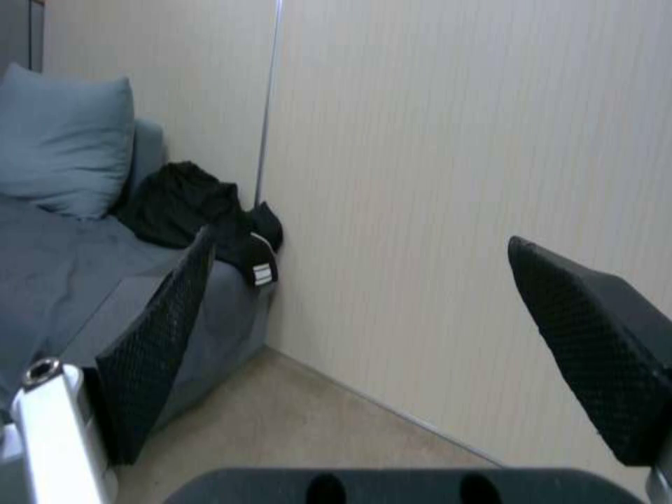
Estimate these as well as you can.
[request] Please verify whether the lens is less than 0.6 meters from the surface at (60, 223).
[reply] Nope.
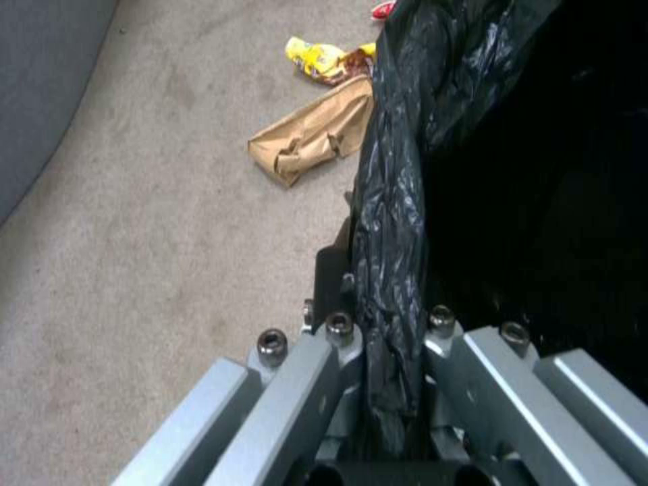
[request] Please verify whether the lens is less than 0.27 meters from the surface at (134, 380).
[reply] Nope.
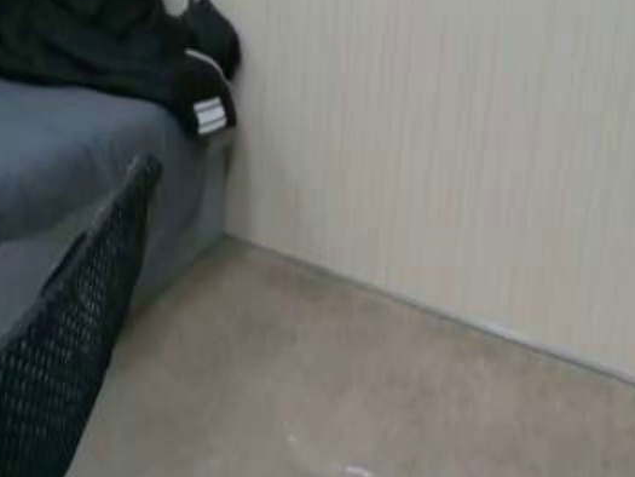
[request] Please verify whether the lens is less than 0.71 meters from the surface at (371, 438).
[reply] Nope.
